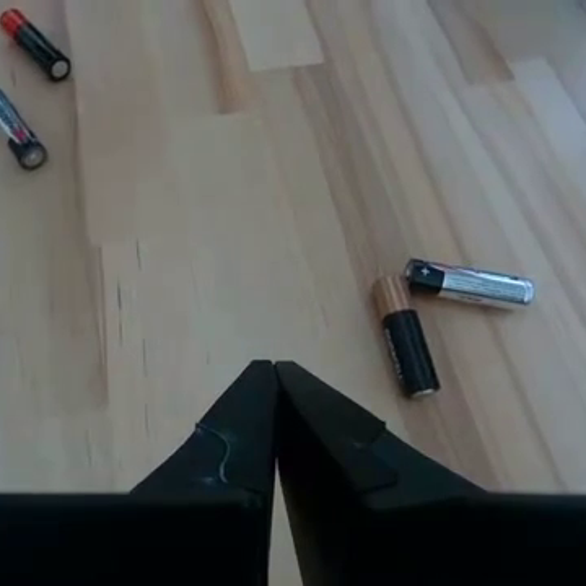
does the gripper need to shift left to line up with the copper-banded battery seen at x=401, y=324
Answer: No
does the gripper need to shift left to line up with the red-ended battery seen at x=17, y=26
Answer: Yes
does the gripper need to shift left to line up with the black-and-silver battery seen at x=463, y=284
Answer: No
Tell me the distance between the camera and the black-and-silver battery seen at x=463, y=284. Use mm. A rough figure will do. Leave out the unit.
Answer: 212
How far ahead of the fingertips is the red-ended battery seen at x=17, y=26, measured along the gripper's pointing direction? Use mm. A rough figure will do. Leave out the unit.
Answer: 213
What's the vertical misalignment between the gripper heading and the red-ended battery seen at x=17, y=26, seen in the wrist cam? Use mm. A rough figure will do. Leave out the unit. Use signs: + is down.
Answer: -91
What distance separates the copper-banded battery seen at x=401, y=324 from the camera? Use mm. A rough figure will do. Leave out the unit.
Answer: 205
